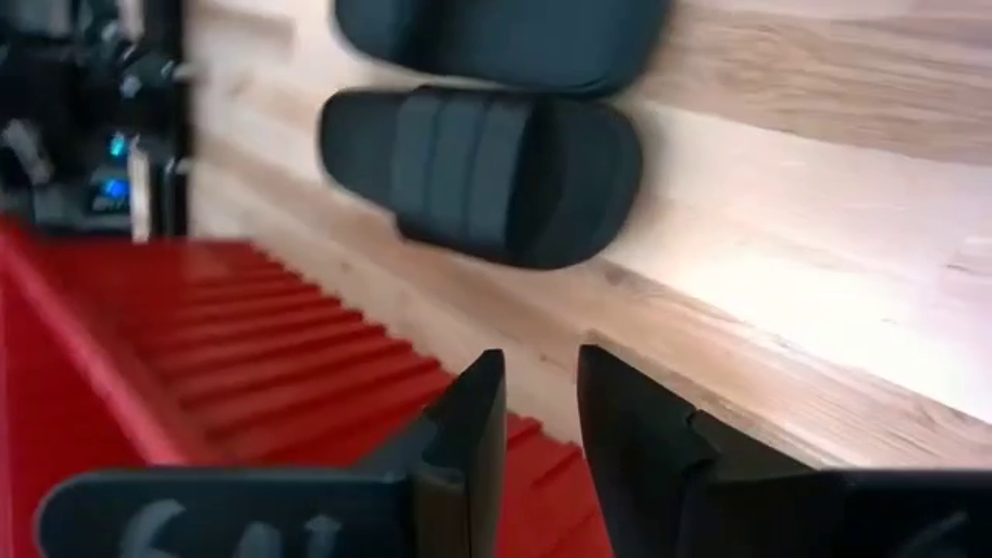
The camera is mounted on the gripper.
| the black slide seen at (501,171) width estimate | 0.092 meters |
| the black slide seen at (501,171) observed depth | 0.271 meters |
